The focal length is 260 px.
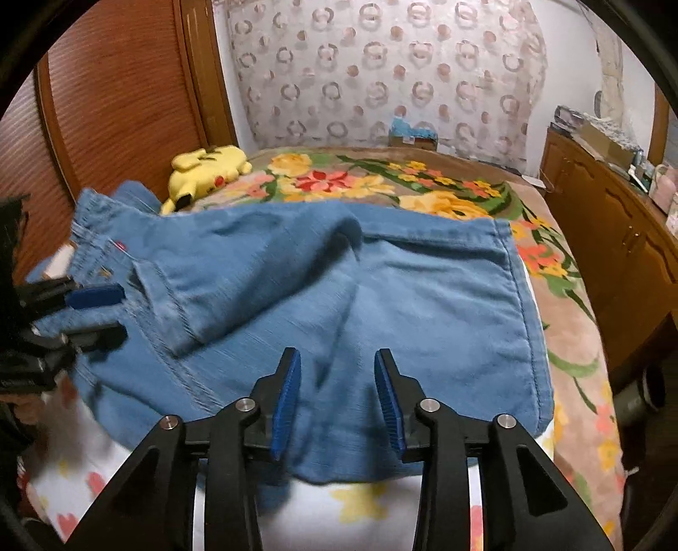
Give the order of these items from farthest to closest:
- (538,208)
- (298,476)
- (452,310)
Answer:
(538,208)
(452,310)
(298,476)

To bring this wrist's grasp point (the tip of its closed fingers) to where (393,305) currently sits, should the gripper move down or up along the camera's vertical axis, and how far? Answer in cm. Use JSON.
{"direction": "up", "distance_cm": 2.6}

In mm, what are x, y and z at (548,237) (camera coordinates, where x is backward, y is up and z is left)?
(-638, 169, -699)

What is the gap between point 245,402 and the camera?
7.5 centimetres

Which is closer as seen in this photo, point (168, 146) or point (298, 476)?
point (298, 476)

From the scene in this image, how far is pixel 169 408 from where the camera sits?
106 mm

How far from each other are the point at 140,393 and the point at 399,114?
1937mm

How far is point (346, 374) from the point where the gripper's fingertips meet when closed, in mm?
12

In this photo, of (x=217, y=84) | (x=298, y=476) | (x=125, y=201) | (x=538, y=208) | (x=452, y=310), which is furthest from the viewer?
(x=217, y=84)

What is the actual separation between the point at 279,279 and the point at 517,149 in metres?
1.986

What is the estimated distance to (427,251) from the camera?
0.197 metres

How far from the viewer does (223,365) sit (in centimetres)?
12.9

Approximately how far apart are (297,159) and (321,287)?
1.131 metres

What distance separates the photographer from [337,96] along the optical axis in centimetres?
147.5

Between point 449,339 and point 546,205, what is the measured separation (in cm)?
110.2

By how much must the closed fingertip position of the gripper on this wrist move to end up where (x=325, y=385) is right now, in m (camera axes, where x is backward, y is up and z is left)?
(-0.002, -0.014, 0.007)

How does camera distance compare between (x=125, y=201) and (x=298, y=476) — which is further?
(x=125, y=201)

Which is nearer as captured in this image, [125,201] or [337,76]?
[125,201]

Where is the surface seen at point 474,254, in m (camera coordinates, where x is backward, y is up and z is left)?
(-0.185, 0.027, -0.109)

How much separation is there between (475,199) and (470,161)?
388 mm

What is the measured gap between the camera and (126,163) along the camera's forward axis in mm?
640

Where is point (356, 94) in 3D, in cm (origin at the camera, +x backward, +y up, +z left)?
(-143.8, 133.5, -14.1)

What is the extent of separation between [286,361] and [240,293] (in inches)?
2.19

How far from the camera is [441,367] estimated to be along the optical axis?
13.3 centimetres

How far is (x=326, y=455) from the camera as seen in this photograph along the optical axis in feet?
0.358

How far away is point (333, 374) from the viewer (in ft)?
0.444

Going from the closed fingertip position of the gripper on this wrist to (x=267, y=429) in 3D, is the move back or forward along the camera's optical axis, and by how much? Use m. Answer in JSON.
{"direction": "back", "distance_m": 0.062}
